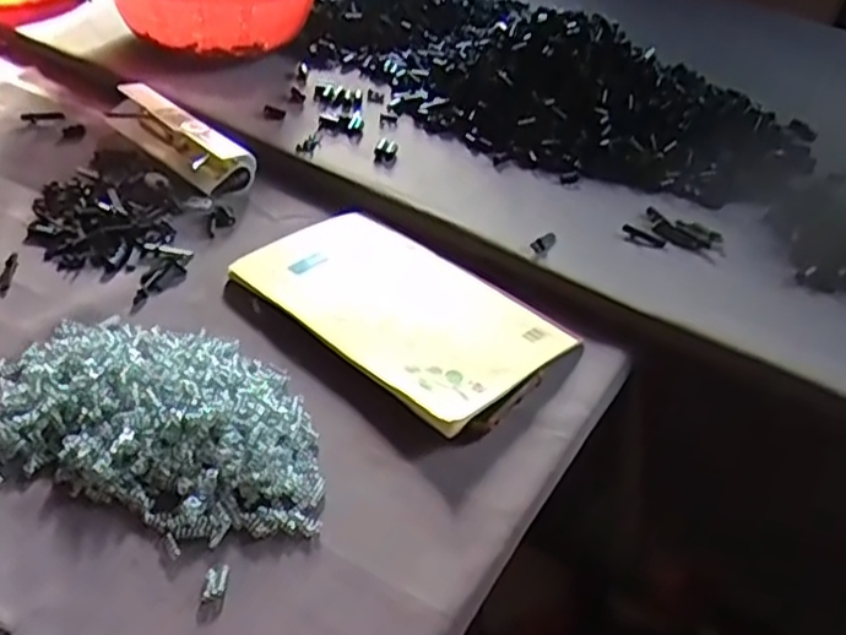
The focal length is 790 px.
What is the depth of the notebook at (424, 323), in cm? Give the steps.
Edge pixels: (292, 232), (522, 400)
Actual size ≈ 19.4 cm
Size in the image = sqrt((522 - 292)^2 + (400 - 232)^2) = 285 px
Distance = focal length * actual size / size in the image = 790 * 19.4 / 285 = 53.8 cm
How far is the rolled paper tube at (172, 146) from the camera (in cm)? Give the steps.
Edge pixels: (117, 87), (254, 176)
Actual size ≈ 13.7 cm
Size in the image = sqrt((254 - 117)^2 + (176 - 87)^2) = 163 px
Distance = focal length * actual size / size in the image = 790 * 13.7 / 163 = 66.4 cm
